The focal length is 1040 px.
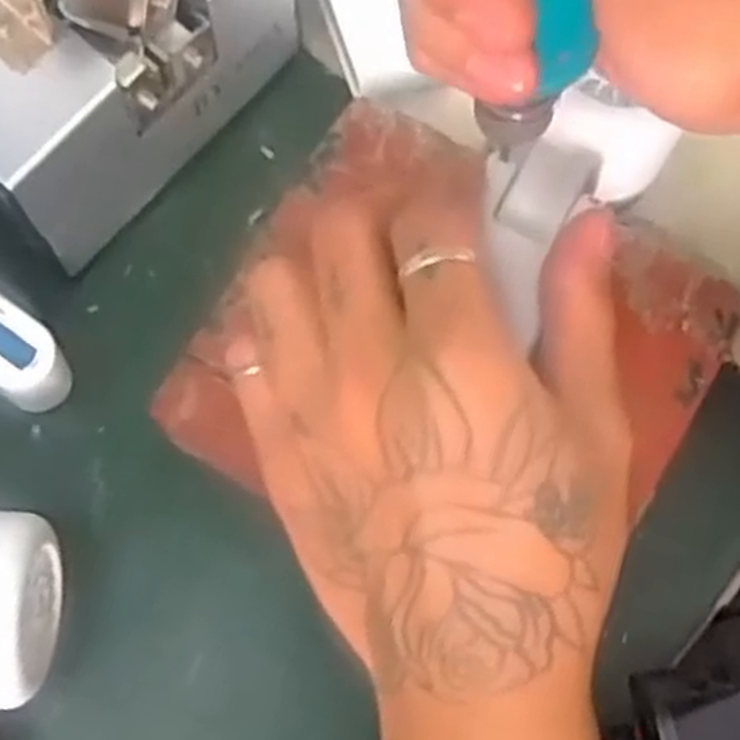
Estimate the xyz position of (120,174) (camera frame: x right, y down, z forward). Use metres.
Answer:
(-0.089, -0.069, 0.365)

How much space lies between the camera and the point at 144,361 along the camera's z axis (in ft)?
1.19

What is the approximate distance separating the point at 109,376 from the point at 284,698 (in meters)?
0.12

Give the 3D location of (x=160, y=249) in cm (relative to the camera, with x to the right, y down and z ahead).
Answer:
(-7.5, -4.3, 37.0)

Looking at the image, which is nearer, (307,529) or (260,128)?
(307,529)

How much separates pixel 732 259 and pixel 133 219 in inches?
8.37

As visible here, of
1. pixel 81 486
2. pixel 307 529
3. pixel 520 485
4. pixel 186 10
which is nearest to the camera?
pixel 520 485

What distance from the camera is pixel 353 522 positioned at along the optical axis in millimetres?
269

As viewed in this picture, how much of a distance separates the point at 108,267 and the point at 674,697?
0.761 feet

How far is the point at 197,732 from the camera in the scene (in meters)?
0.33

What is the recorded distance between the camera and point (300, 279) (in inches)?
11.17

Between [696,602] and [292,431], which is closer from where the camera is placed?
[292,431]

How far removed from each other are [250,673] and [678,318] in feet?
0.58

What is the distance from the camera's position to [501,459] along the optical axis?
25.1 centimetres

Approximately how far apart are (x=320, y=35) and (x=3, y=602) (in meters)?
0.23

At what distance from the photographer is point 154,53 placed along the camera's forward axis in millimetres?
312

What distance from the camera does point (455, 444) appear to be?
250mm

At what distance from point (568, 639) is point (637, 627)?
0.09 meters

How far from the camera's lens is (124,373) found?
0.36 m

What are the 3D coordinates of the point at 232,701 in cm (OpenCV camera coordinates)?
(-4.5, 10.7, 33.0)

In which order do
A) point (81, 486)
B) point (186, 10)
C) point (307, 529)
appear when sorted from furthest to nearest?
point (81, 486) > point (186, 10) > point (307, 529)

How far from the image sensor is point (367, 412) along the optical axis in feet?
0.86
